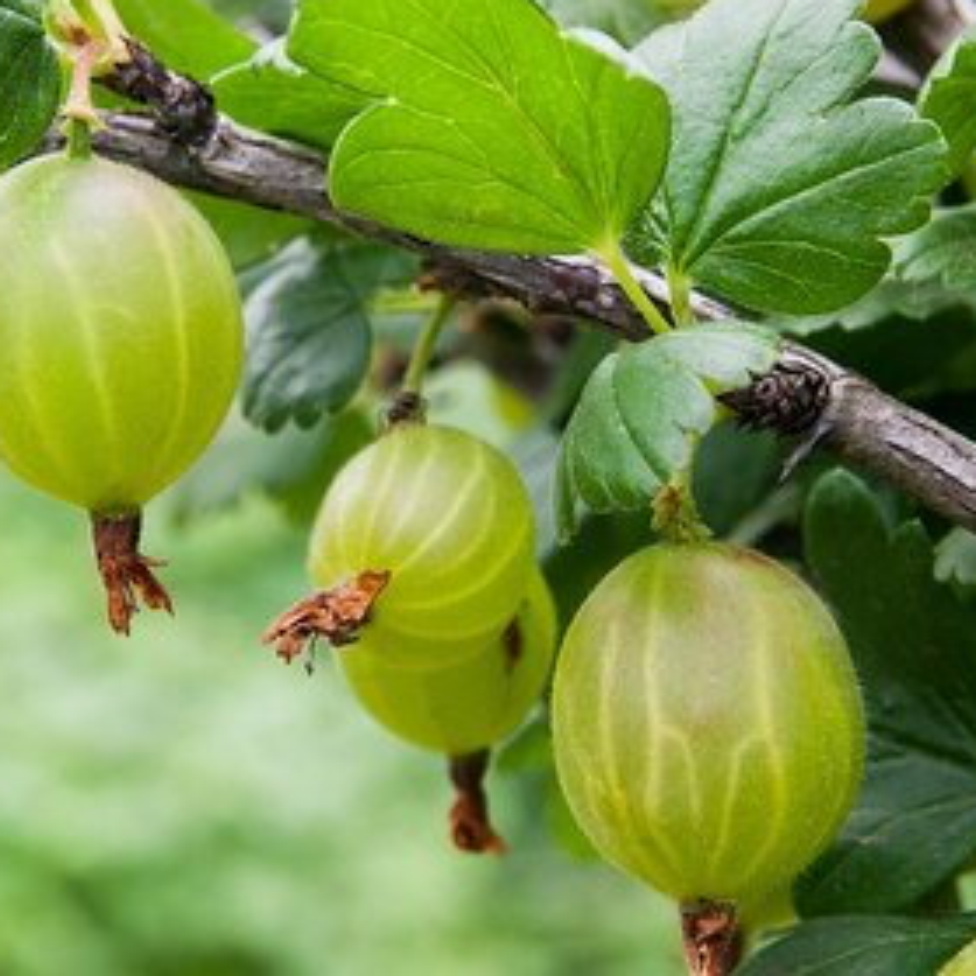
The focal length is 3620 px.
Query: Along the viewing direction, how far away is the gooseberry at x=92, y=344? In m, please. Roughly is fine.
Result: 0.21
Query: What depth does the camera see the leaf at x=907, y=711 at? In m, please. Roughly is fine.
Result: 0.25
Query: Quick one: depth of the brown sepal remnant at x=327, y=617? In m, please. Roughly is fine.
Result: 0.23
